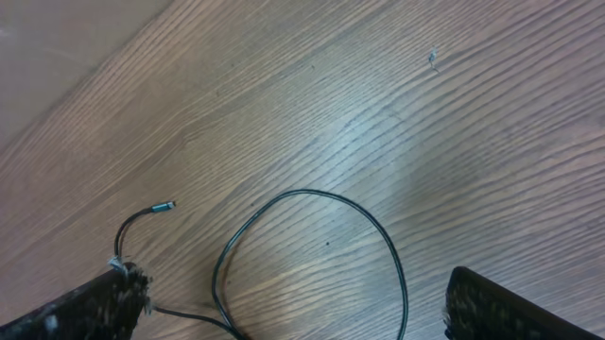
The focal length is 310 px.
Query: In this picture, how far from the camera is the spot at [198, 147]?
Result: Roughly 15.6 inches.
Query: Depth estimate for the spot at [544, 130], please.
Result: Roughly 11.4 inches.
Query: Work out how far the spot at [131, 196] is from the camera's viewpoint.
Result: Roughly 16.8 inches.
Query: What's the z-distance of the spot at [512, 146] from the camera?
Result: Roughly 11.7 inches.
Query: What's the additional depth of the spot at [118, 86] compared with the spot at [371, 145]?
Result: Roughly 3.8 inches.
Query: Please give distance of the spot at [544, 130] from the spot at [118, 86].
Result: Roughly 20.3 inches.
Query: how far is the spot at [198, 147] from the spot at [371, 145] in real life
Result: Roughly 8.6 inches.
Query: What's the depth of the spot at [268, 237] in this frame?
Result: Roughly 14.6 inches.
